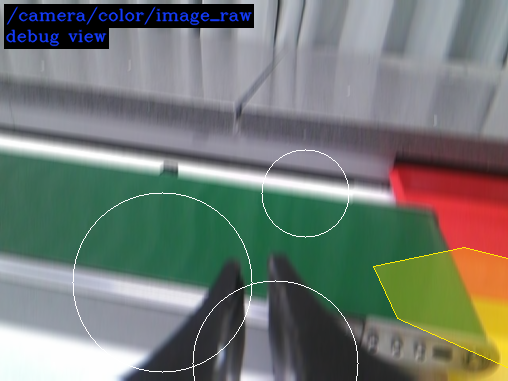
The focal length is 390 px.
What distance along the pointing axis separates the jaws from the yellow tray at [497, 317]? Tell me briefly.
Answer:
17.3 centimetres.
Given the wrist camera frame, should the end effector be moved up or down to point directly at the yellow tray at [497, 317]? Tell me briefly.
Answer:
Go down to aim at the yellow tray at [497, 317].
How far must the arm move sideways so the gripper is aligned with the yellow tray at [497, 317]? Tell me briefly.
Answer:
I'd say 20.2 centimetres right.
